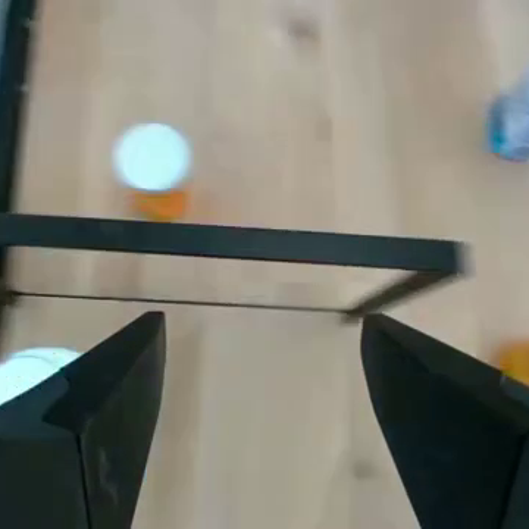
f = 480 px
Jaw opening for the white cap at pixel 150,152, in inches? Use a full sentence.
The width of the white cap at pixel 150,152 is 1.8 inches.
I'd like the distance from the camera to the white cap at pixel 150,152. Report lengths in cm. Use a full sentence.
The z-distance from the camera to the white cap at pixel 150,152 is 28.8 centimeters.
